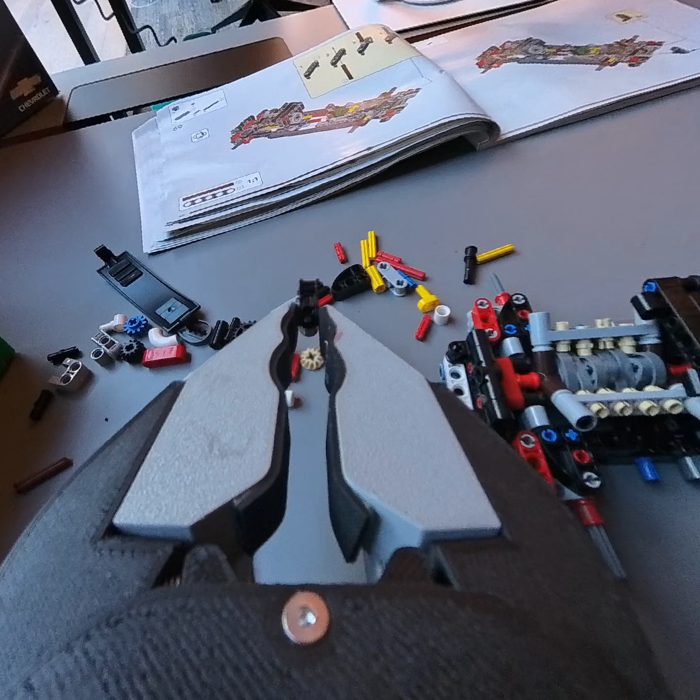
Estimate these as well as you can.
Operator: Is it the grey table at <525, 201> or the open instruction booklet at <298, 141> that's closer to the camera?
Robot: The grey table.
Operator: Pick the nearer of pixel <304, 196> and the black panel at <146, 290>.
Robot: The black panel at <146, 290>.
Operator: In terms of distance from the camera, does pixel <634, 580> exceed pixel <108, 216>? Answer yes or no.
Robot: No.
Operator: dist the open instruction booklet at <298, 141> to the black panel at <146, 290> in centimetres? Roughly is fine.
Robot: Around 17 cm.
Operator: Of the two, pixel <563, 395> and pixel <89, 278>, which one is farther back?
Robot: Pixel <89, 278>.
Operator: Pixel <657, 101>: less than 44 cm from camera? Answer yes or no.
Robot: Yes.
